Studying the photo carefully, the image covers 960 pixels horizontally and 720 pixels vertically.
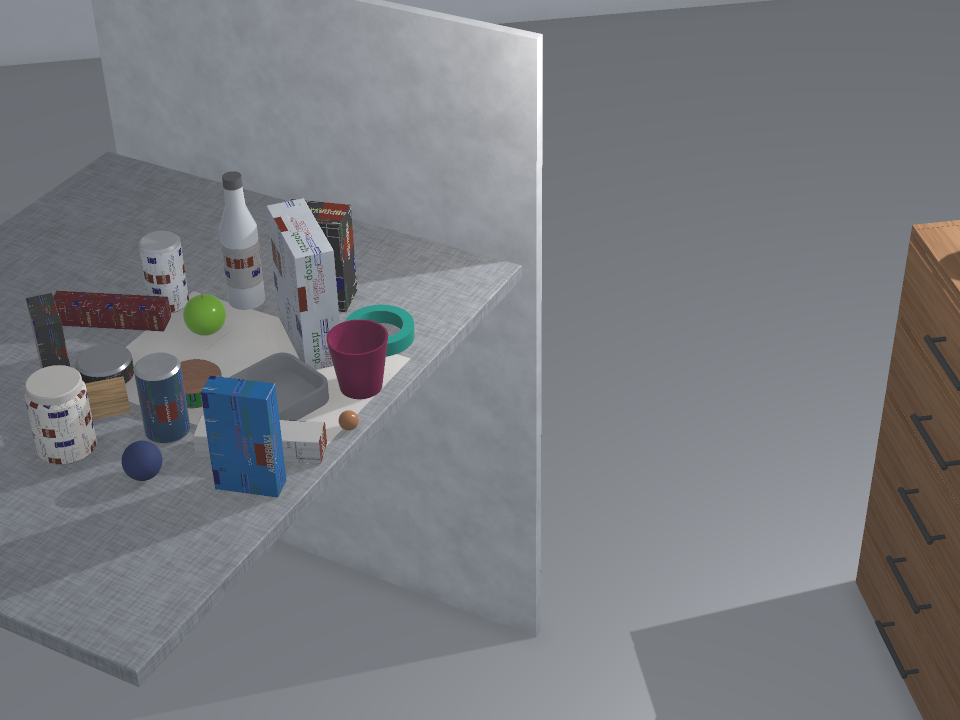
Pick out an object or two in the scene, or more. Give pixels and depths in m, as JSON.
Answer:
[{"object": "box", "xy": [303, 280], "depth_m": 2.438}, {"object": "jar", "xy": [60, 415], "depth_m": 2.309}]

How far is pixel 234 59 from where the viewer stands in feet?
9.459

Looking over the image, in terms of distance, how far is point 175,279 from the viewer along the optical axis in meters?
2.636

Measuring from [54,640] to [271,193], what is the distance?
3.755ft

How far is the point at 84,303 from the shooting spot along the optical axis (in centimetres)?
262.6

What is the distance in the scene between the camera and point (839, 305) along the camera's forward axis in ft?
13.967

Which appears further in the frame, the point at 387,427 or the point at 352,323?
the point at 387,427

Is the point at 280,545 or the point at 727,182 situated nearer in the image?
the point at 280,545

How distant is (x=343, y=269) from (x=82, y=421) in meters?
0.501

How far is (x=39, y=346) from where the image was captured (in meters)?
2.365

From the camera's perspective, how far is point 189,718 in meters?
3.170

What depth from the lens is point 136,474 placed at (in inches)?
90.69

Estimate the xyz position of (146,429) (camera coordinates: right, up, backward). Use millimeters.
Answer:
(-483, -101, -2392)

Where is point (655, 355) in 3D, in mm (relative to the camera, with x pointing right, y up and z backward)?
(435, 11, -4096)

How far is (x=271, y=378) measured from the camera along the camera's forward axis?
99.11 inches

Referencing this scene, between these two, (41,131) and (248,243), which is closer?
(248,243)

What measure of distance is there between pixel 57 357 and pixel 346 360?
416 mm

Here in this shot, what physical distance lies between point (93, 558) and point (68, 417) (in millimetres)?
224
